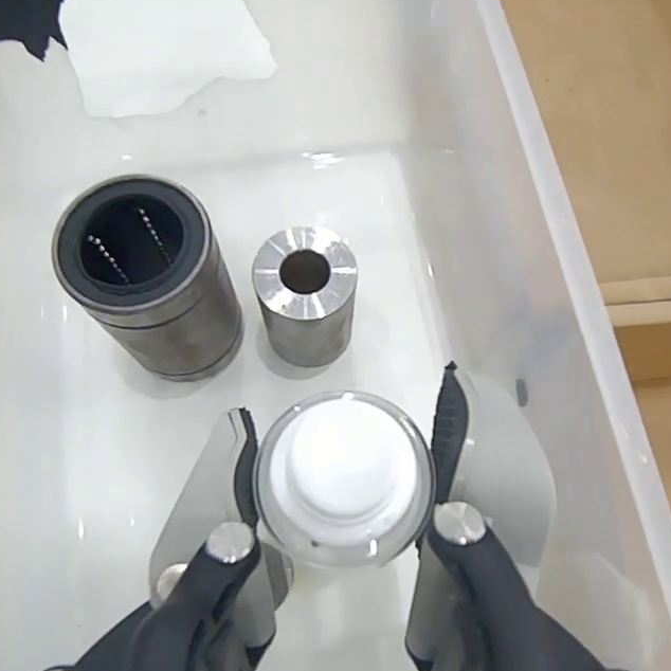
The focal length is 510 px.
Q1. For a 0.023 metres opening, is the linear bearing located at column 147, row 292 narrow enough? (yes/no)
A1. No

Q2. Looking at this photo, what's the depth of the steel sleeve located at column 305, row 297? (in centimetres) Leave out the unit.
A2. 18.3

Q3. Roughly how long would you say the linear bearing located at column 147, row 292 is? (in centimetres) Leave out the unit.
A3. 7.8

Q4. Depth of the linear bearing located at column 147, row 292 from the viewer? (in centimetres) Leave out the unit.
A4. 16.0

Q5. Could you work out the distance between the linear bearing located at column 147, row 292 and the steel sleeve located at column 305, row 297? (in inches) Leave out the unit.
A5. 2.1

